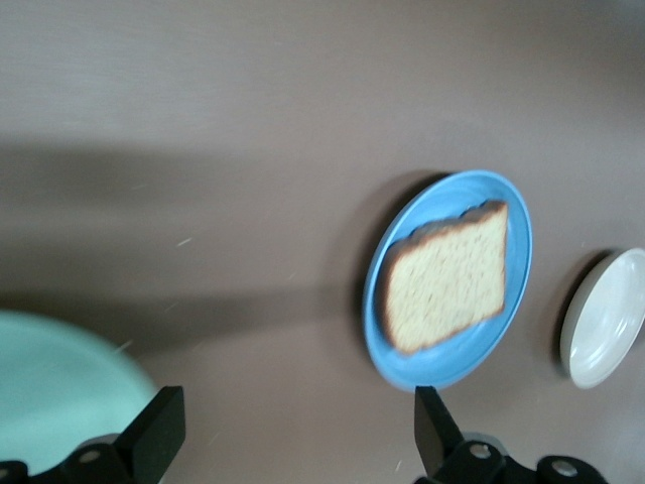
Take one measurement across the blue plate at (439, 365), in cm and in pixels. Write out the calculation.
True size ≈ 20.3 cm
Edge pixels: (399, 387), (493, 172)
Apparent size = √((493 − 399)² + (387 − 172)²) = 235 px
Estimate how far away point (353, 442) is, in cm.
35.5
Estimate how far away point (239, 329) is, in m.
0.266
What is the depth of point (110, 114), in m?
0.197
